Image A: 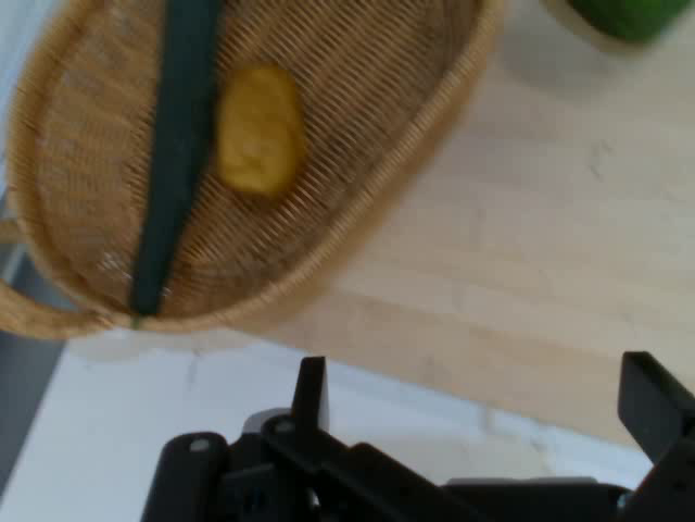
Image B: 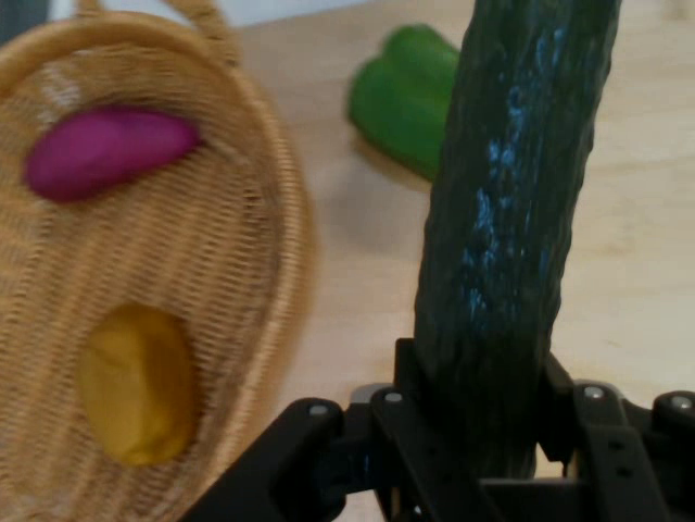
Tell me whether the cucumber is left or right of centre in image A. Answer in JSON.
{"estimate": "left"}

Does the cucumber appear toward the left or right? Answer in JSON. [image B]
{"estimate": "right"}

